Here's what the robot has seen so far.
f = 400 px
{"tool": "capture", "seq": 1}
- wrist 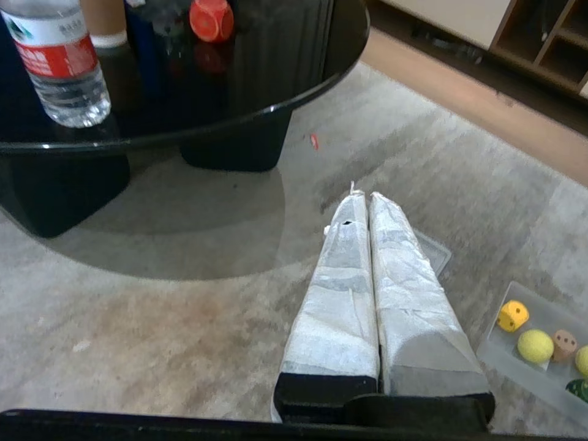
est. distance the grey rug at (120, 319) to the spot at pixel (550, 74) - 1578 mm
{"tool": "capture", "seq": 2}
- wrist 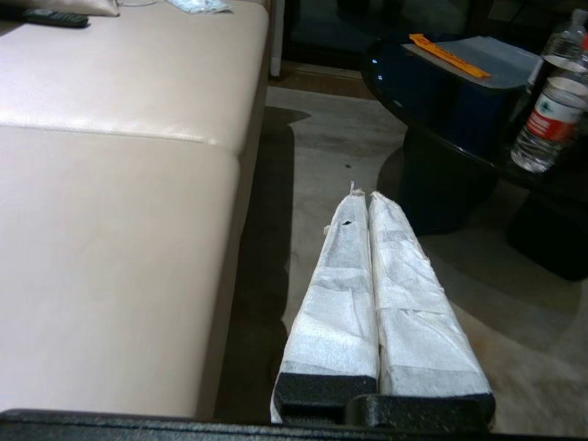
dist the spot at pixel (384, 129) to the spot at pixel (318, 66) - 678 mm
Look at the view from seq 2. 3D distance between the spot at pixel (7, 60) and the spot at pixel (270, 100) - 1106 mm
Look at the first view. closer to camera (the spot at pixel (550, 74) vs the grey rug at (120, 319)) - the grey rug at (120, 319)
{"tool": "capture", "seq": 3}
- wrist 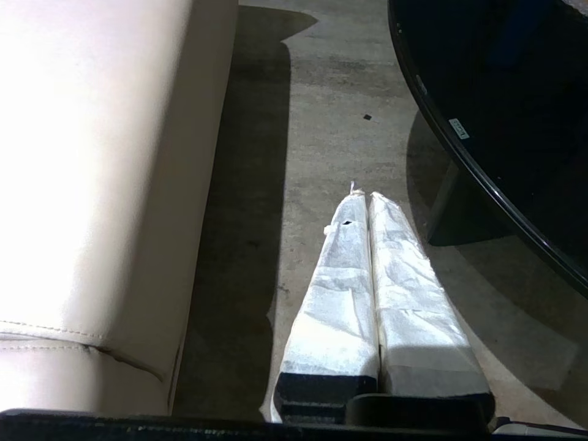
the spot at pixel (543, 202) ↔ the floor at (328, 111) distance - 700 mm
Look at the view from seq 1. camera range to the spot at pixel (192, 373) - 717 mm
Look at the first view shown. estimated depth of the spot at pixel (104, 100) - 464 mm
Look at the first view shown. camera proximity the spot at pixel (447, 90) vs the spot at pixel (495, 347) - the spot at pixel (495, 347)
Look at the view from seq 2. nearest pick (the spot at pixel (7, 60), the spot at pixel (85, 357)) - the spot at pixel (85, 357)
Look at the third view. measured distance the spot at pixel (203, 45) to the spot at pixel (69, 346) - 404 mm
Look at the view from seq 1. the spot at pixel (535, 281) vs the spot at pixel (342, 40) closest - the spot at pixel (342, 40)
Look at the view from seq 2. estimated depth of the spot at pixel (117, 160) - 545 mm
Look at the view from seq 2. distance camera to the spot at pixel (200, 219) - 474 mm
